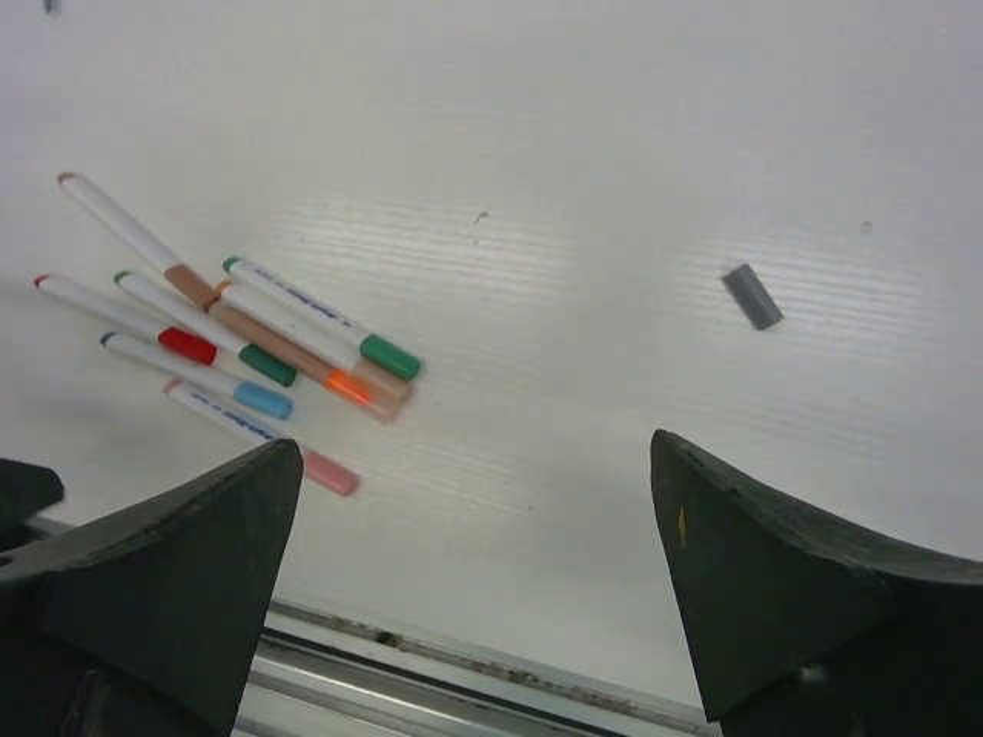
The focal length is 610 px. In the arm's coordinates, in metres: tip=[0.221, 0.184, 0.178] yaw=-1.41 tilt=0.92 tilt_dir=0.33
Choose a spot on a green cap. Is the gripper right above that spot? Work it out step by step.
Green cap: pixel (380, 352)
Spot straight below the gripper: (556, 419)
Offset right in the picture ≈ -0.087 m
Offset up in the picture ≈ 0.035 m
Picture right, in the arm's axes = (cos(yaw), sin(yaw)) = (cos(-1.41), sin(-1.41)) = (0.160, -0.987)
Picture up, in the arm's axes = (-sin(yaw), cos(yaw)) = (0.987, 0.160)
Move = offset right × picture right + offset up × picture up = -0.087 × (0.160, -0.987) + 0.035 × (0.987, 0.160) = (0.021, 0.091) m
New position = tip + move = (0.221, 0.184) + (0.021, 0.091) = (0.242, 0.275) m
Length of the move = √(0.021² + 0.091²) = 0.093 m
Lined up (within 0.02 m)? 0.093 ≥ 0.02, so no
